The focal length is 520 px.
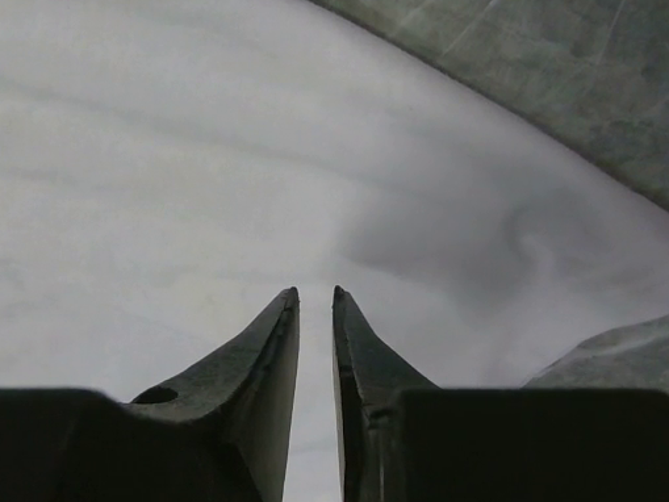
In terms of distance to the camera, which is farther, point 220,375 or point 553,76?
point 553,76

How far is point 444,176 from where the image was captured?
15.7cm

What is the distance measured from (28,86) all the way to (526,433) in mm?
167

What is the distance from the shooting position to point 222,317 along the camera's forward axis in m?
0.201

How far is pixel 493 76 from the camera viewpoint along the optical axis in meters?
0.139

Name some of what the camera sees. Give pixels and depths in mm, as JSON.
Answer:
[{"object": "white cloth", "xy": [166, 162], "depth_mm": 162}]

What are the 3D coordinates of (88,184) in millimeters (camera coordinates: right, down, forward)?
(-81, -22, 169)

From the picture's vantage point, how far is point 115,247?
0.604 ft

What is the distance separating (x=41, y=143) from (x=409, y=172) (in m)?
0.116

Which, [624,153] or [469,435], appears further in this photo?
[624,153]

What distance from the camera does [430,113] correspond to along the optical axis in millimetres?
145

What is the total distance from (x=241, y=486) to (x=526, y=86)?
0.122m

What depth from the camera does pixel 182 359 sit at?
8.57 inches

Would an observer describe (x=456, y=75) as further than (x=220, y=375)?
Yes

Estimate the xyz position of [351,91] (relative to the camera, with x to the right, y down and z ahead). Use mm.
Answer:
(5, -45, 143)

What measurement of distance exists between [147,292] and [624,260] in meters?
0.167

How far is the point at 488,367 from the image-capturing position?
20.7 cm

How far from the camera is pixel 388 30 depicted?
13.4 centimetres
